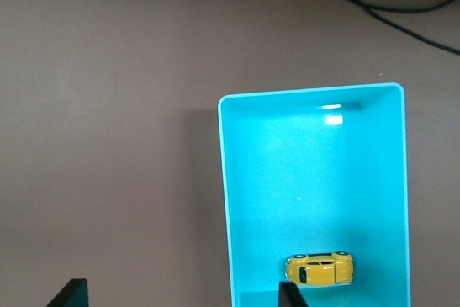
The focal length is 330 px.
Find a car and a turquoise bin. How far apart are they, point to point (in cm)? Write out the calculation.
Car: pixel (321, 269), depth ≈ 50.1 cm
Turquoise bin: pixel (314, 158), depth ≈ 52.0 cm
Difference in the image plane ≈ 17.2 cm
Depth difference = 52.0 - 50.1 = 1.9 cm
Total distance = √(difference in the image plane² + depth difference²) = √(17.2² + 1.9²) = 17.3 cm
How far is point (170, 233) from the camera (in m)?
0.535
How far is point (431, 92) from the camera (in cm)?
51.0
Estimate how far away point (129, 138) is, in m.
0.525
